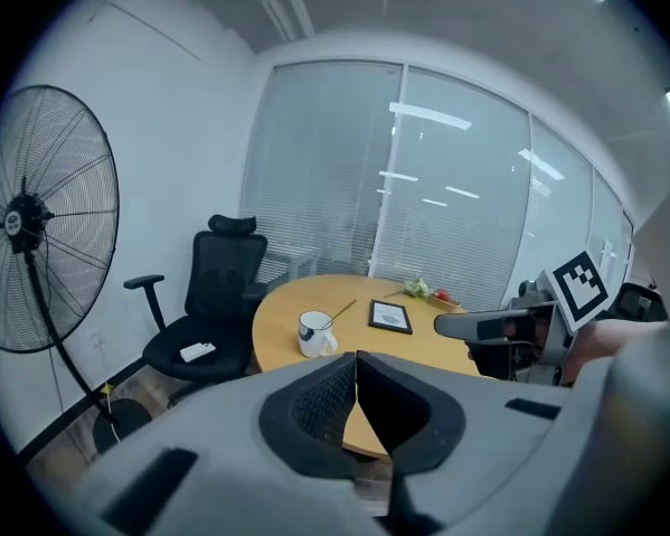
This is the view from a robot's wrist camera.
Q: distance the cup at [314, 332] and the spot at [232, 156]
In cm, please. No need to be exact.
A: It comes to 136 centimeters.
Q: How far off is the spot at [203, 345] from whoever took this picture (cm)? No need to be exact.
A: 61 centimeters from the camera.
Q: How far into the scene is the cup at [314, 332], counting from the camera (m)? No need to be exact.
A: About 0.34 meters.
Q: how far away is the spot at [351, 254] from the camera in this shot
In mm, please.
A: Somewhere near 1107 millimeters.
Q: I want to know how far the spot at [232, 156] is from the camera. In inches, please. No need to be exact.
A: Approximately 40 inches.
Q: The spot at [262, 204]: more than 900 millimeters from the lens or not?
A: Yes
